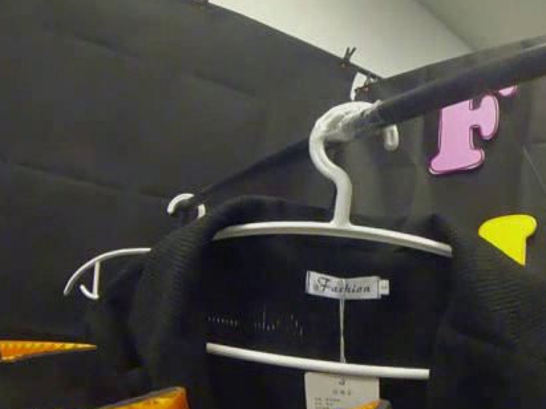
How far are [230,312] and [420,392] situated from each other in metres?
0.135

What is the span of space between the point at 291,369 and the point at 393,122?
18.5 centimetres

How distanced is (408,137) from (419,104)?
1.015 m

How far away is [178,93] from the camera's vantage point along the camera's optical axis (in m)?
1.167

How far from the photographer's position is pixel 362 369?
9.70 inches

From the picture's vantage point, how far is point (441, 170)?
1.042m

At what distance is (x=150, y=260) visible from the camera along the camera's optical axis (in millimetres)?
286

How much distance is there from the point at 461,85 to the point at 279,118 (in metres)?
1.141

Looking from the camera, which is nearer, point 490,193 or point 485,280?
point 485,280

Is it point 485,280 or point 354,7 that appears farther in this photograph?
point 354,7

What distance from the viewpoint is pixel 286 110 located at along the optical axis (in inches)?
52.38

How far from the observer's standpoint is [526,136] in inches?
34.14

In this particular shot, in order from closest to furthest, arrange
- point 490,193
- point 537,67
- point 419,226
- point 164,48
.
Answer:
point 537,67 < point 419,226 < point 490,193 < point 164,48

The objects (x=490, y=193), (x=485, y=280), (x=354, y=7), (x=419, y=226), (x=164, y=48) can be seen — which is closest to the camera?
(x=485, y=280)

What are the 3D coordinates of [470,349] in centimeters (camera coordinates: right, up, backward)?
(10.0, -9.0, -19.9)

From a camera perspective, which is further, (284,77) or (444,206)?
(284,77)

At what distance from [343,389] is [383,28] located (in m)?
2.680

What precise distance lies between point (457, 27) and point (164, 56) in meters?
2.374

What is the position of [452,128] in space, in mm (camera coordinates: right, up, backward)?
(472, 241, -1068)

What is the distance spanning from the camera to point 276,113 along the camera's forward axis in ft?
4.304

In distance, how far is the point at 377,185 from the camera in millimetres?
1197

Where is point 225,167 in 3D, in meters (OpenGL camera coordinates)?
(-0.140, 0.111, -1.205)

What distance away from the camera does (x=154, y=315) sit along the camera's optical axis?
0.263m
